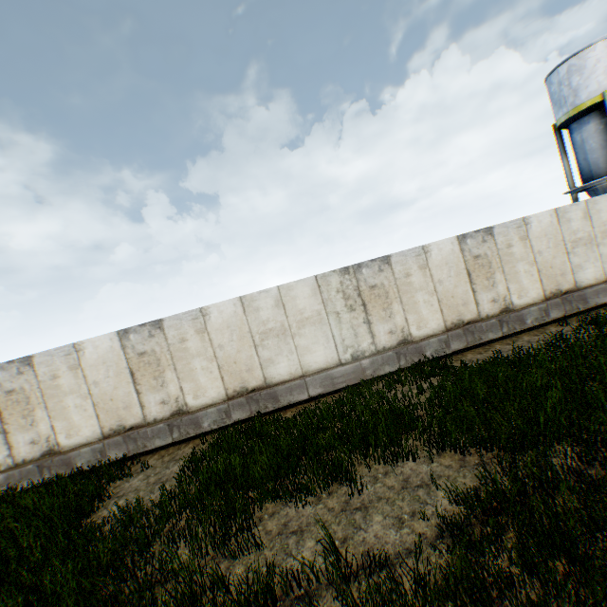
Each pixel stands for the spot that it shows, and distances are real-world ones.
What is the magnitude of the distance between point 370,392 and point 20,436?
10.0 m

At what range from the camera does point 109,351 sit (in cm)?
889

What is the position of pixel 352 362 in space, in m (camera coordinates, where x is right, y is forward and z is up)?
(1.55, 9.61, -1.88)

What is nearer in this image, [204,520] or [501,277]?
[204,520]

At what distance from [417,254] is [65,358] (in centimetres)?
1110

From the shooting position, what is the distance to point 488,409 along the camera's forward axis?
18.6 ft

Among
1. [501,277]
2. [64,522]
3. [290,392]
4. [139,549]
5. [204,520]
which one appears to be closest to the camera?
[139,549]

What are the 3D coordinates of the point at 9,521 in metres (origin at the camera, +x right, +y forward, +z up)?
(-6.34, 6.56, -4.70)

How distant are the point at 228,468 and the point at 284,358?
3.81m

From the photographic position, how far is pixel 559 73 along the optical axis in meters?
18.9

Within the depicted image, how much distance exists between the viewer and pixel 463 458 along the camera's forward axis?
4984 millimetres

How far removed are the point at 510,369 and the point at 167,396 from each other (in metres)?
9.33

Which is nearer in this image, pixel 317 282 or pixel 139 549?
pixel 139 549

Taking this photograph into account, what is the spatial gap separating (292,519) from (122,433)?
6.66m

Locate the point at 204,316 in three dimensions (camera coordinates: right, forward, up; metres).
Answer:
(-3.00, 9.17, -0.39)

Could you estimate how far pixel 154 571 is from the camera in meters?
4.46

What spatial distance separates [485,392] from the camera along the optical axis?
6.23 metres

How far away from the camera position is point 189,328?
9.12 m

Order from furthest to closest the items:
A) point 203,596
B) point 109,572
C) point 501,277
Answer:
point 501,277
point 109,572
point 203,596

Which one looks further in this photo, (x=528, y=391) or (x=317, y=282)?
(x=317, y=282)

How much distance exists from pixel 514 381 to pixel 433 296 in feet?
12.5

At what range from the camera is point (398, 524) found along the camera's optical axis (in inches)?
160

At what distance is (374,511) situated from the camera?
4.40m
